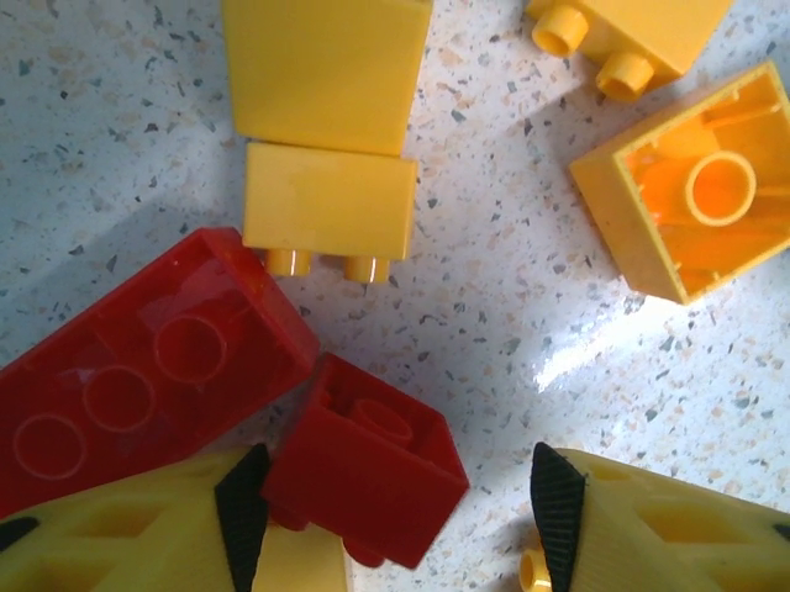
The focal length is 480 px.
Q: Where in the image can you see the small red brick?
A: (x=364, y=475)
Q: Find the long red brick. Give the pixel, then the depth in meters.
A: (x=136, y=370), 0.085 meters
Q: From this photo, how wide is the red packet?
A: I can't find the red packet in this picture.
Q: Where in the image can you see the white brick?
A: I don't see a white brick.
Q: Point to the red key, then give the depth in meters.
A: I can't spot any red key.
